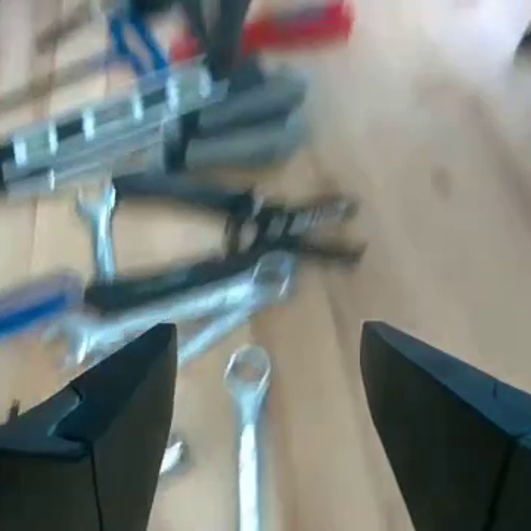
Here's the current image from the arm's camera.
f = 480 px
1. If the image is covered over from the bottom upward, is the small silver wrench at (250, 363) hidden before the red utility knife at (298, 28)?
A) no B) yes
B
2. Suppose one were moved onto the camera's line of sight to the other, both keeping their distances. Which of the red utility knife at (298, 28) or the small silver wrench at (250, 363) would be blocked?
A) the small silver wrench B) the red utility knife
B
3. Measuring distance in pixels from the image's bottom edge, which of the small silver wrench at (250, 363) or the red utility knife at (298, 28) is closer?
A) the small silver wrench B) the red utility knife
A
